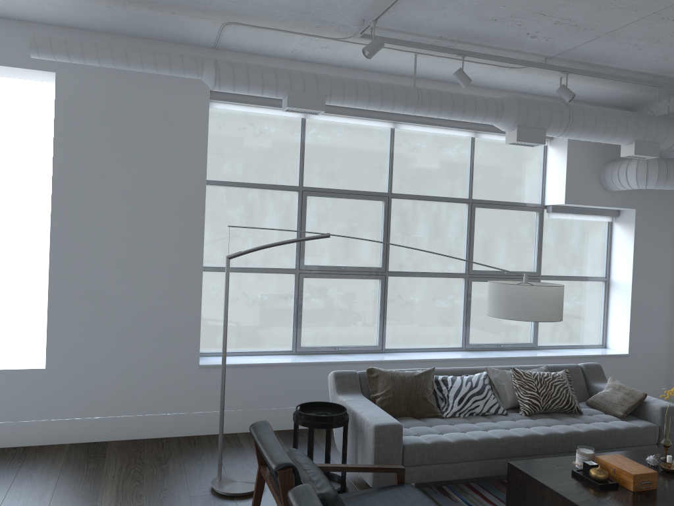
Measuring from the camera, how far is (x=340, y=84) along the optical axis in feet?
14.7

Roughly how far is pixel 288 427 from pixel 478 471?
6.08 ft

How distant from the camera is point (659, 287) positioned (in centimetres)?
645

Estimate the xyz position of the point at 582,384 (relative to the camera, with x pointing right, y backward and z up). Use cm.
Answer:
(213, -506, -114)

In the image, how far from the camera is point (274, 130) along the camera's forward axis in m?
20.0

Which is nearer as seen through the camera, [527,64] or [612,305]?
[527,64]

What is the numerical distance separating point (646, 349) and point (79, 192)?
19.4 feet

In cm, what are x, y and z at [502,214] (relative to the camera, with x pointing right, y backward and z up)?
(742, -2616, 173)

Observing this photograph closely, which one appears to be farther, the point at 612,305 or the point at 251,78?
the point at 612,305

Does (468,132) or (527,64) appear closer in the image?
(527,64)

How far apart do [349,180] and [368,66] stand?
1717 centimetres

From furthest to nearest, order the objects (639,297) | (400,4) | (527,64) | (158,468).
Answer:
(639,297) → (527,64) → (158,468) → (400,4)

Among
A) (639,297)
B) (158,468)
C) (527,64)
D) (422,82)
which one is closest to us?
(158,468)

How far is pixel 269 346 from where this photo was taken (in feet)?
62.6

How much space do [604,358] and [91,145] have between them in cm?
544

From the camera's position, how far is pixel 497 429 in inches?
162

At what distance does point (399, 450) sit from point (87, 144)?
129 inches

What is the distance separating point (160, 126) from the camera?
473 cm

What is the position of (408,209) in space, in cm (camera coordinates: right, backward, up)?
(280, -2292, 172)

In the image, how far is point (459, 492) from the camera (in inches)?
155

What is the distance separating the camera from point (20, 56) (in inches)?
173

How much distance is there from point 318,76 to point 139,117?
1483 millimetres

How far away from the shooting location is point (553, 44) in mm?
4414
